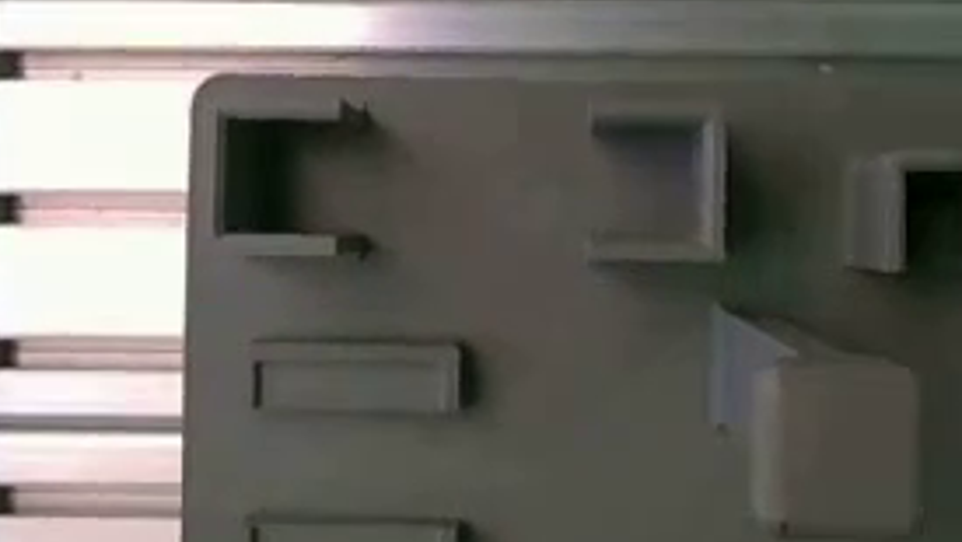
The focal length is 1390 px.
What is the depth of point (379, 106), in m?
0.376
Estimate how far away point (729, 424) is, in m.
0.356
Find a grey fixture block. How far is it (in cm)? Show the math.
Position in the image: (313, 379)
Endpoints: (253, 377), (460, 377)
Span in the image = 460 - 253 = 207 px
Physical span ~ 5.4 cm
Depth = focal length * physical span / span in the image = 1390 * 5.4 / 207 = 36.3 cm
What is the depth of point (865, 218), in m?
0.352
